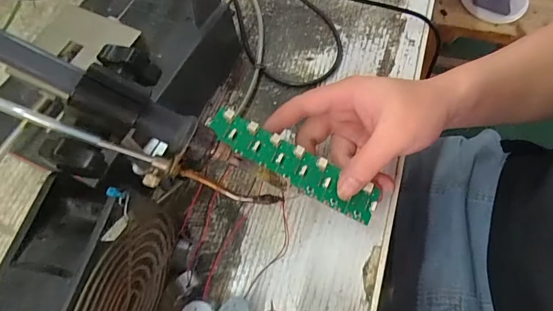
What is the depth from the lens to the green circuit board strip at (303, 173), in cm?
28.4
